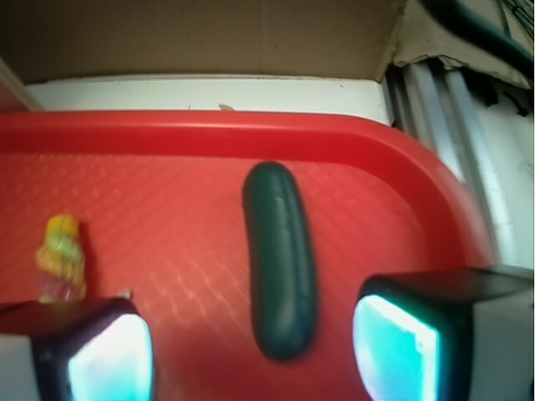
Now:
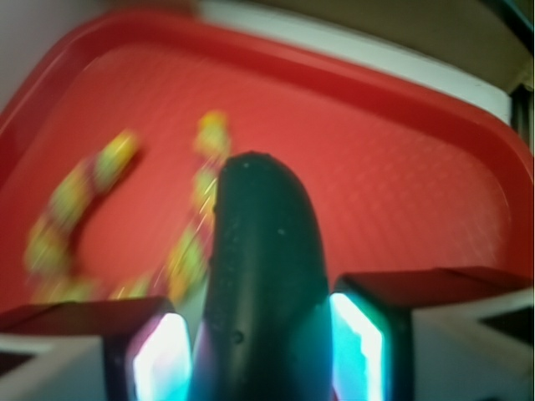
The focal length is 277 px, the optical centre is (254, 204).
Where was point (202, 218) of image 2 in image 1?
hidden
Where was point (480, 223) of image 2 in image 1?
[383, 238]
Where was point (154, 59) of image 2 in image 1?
out of view
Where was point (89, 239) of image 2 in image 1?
out of view
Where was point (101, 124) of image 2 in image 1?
out of view
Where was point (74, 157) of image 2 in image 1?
out of view
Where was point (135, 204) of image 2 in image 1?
out of view
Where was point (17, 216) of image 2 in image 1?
out of view
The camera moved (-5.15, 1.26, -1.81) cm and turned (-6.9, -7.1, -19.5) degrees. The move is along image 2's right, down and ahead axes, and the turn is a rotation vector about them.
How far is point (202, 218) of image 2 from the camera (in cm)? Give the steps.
Match in image 1: hidden, so can't triangulate
Depth ≈ 14.4 cm
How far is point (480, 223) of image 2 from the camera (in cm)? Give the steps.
Match in image 1: (383, 238)
Lens distortion: too large to triangulate
Depth ≈ 13.8 cm
